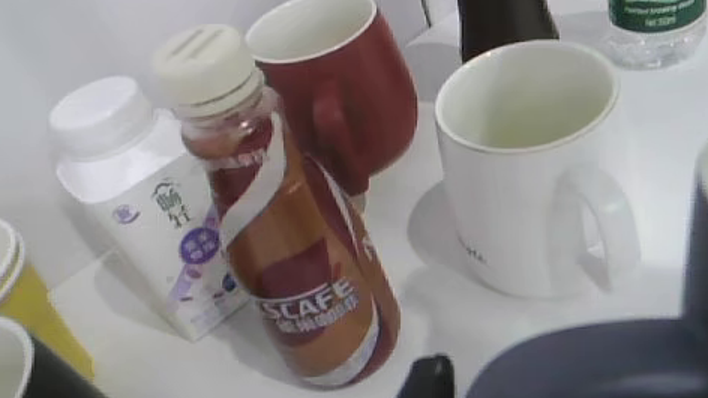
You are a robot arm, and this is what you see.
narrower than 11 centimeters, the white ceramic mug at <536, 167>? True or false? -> true
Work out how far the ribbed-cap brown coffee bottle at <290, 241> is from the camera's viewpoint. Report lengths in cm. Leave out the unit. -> 27.7
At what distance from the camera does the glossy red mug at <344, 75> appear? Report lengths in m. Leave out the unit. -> 0.399
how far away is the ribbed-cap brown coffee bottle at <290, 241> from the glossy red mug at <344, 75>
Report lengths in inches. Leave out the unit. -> 5.9
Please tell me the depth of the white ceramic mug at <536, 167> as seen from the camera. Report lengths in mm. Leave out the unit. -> 292
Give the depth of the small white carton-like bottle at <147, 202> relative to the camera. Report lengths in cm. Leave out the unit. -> 32.5
